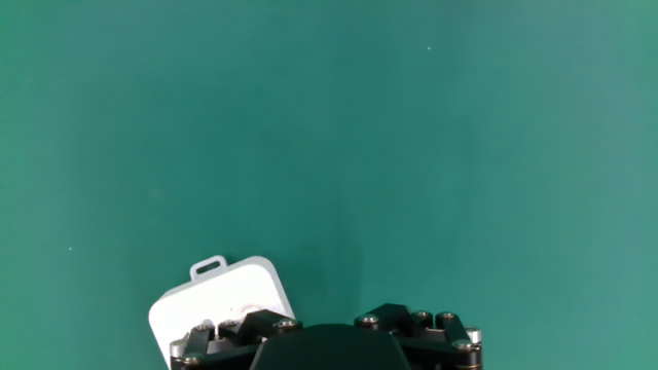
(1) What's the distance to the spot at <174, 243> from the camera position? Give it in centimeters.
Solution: It's 29.0 cm away.
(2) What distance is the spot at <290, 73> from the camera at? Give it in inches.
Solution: I'd say 11.3 in.
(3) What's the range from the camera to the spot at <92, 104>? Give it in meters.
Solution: It's roughly 0.284 m from the lens.
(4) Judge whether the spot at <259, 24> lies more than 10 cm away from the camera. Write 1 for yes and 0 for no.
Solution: 1
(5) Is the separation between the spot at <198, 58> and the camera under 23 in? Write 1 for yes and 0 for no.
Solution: 1
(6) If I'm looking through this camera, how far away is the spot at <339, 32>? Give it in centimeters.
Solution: Maybe 28.8 cm.
